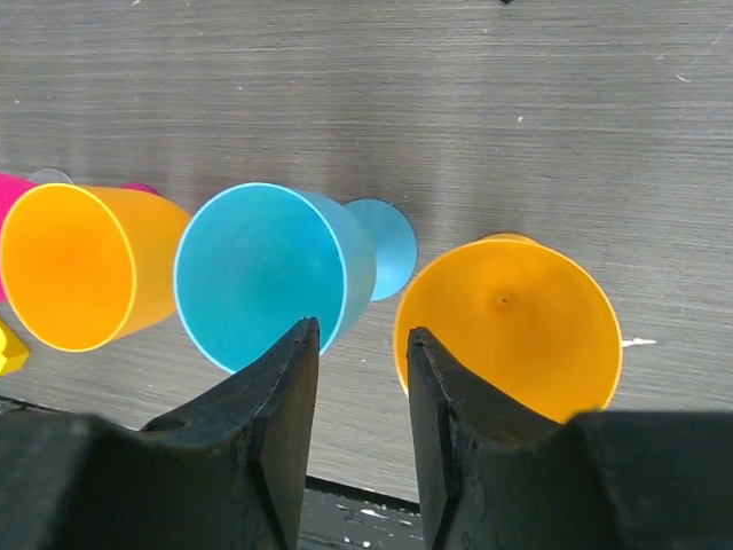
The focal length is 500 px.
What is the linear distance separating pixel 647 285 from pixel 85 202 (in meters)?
0.34

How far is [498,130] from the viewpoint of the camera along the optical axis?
1.085 feet

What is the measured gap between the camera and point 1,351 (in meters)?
0.47

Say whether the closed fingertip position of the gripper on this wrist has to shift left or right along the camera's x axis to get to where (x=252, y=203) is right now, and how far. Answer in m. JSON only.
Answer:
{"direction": "left", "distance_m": 0.049}

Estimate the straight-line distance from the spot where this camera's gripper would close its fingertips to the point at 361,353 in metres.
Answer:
0.23

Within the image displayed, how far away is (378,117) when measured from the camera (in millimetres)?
353

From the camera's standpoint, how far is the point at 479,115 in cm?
33.3

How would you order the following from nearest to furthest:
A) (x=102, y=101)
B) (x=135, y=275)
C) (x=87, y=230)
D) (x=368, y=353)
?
(x=135, y=275)
(x=87, y=230)
(x=368, y=353)
(x=102, y=101)

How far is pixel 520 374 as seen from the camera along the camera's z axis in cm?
22.1

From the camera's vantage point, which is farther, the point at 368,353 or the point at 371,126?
the point at 368,353

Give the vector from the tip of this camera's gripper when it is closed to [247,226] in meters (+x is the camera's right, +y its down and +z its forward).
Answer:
(-0.056, -0.041, 0.091)

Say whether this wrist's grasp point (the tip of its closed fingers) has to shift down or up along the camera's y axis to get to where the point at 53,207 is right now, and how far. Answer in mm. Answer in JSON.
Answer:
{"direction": "up", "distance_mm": 52}

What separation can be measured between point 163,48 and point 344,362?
0.29 metres

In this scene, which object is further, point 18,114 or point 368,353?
point 18,114

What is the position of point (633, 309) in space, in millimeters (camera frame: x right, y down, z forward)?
(175, 23, 322)

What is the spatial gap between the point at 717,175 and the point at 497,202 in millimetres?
132

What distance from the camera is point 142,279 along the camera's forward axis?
0.23 m

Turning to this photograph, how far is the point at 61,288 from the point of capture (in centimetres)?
27.1

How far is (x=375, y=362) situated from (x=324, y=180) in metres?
0.14

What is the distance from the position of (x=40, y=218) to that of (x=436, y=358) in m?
0.24

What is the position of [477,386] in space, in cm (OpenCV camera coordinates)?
(2.1, 2.1, 9.3)

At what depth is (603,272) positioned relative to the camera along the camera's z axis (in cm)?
32.4

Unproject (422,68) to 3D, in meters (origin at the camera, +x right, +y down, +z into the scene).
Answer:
(0.038, -0.142, 0.340)

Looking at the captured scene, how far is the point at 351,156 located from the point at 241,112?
96 mm

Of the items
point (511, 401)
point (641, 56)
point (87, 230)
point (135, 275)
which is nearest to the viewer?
point (511, 401)

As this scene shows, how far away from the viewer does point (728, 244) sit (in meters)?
0.30

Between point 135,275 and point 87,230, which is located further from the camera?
point 87,230
